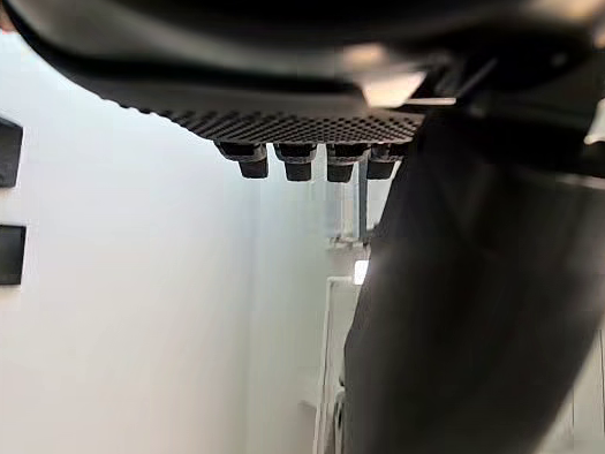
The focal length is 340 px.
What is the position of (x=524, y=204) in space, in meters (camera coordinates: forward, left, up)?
(0.047, -0.031, 0.003)

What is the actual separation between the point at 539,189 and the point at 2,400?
1.692 m

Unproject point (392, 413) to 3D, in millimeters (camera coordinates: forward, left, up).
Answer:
(60, -16, -33)

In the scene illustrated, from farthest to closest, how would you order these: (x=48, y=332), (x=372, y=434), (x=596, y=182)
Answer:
(x=48, y=332) > (x=372, y=434) > (x=596, y=182)

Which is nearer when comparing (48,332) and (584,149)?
(584,149)

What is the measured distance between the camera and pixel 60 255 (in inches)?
52.92

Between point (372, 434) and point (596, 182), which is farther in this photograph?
point (372, 434)

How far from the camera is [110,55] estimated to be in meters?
0.049

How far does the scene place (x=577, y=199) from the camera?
0.150ft

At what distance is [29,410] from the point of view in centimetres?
123.1

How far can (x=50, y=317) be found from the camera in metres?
1.300

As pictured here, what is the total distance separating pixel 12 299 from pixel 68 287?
6.77 inches

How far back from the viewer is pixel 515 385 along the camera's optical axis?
48mm

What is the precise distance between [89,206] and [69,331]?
19.17 inches

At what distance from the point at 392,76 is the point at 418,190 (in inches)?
0.72

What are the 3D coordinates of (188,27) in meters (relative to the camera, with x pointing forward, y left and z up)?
(0.045, 0.014, 0.025)

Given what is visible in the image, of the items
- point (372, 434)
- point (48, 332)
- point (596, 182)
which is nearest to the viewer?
point (596, 182)

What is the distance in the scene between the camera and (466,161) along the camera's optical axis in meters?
0.052

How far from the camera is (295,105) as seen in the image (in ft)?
0.183

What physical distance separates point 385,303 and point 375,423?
2.5 centimetres

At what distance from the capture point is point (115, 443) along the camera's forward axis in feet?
4.410
